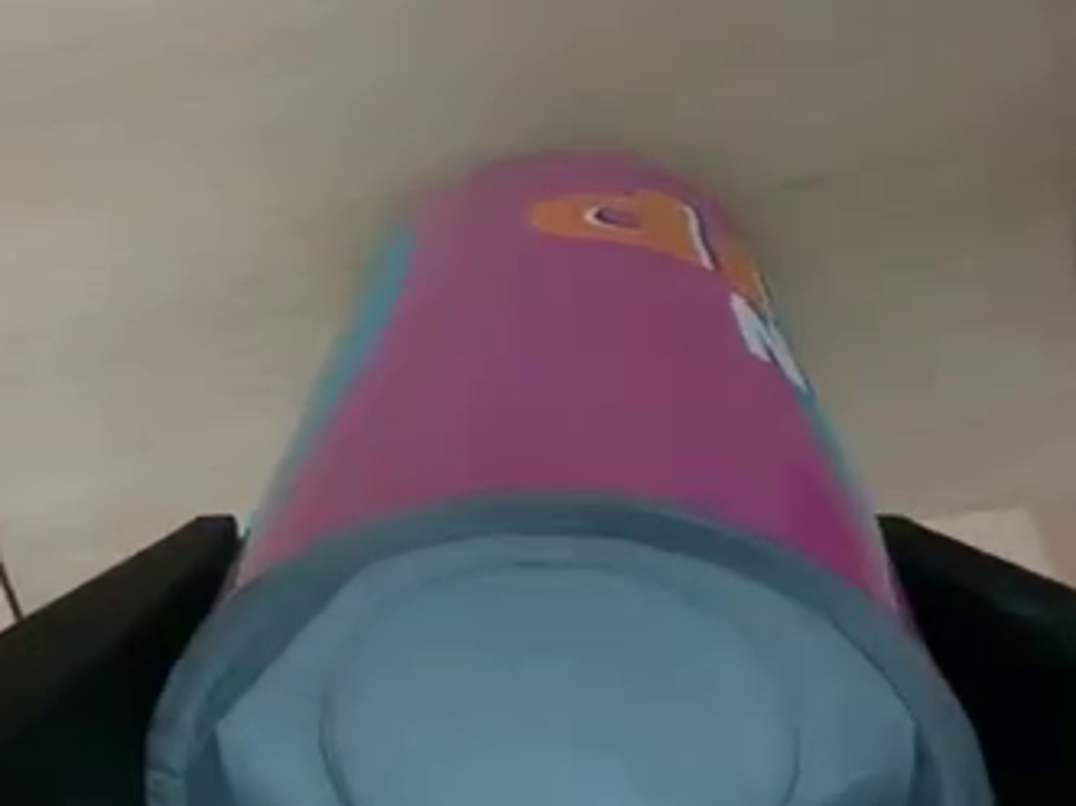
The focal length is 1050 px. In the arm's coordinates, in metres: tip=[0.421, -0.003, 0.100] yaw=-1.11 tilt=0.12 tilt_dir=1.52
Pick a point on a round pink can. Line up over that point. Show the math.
Round pink can: pixel (564, 485)
Spot straight below the gripper: (563, 549)
Offset right in the image ~ 0.000 m
Offset up in the image ~ 0.022 m
Image right, in the arm's axes = (cos(yaw), sin(yaw)) = (cos(-1.11), sin(-1.11)) = (0.445, -0.896)
Image up, in the arm's axes = (-sin(yaw), cos(yaw)) = (0.896, 0.445)
Move = offset right * image right + offset up * image up = 0.000 * (0.445, -0.896) + 0.022 * (0.896, 0.445) = (0.020, 0.010) m
Target = tip + move = (0.421, -0.003) + (0.020, 0.010) = (0.441, 0.007) m
Distance to move = sqrt(0.020**2 + 0.010**2) = 0.022 m
Lined up to begin with (within 0.02 m)? 0.022 >= 0.02, so no
